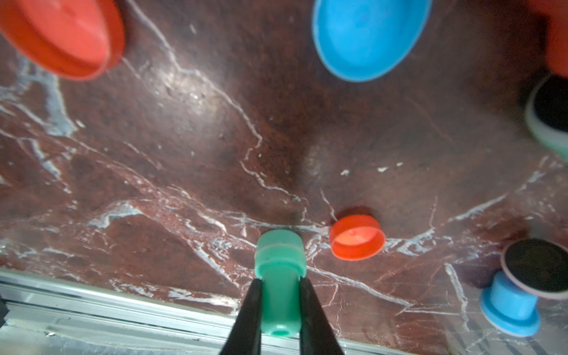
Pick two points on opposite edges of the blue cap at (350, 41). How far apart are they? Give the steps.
Physical span ≈ 2.6 cm
Opposite edges: (313, 41), (416, 41)
Span in the image = 416 - 313 = 103 px
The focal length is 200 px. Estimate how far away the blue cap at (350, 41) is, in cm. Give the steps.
Depth = focal length * physical span / span in the image = 200 * 2.6 / 103 = 5.0 cm
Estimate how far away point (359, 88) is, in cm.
6.4
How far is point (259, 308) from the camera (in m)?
0.070
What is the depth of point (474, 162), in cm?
8.1
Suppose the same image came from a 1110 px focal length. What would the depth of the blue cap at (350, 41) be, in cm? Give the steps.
Depth = focal length * physical span / span in the image = 1110 * 2.6 / 103 = 28.0 cm
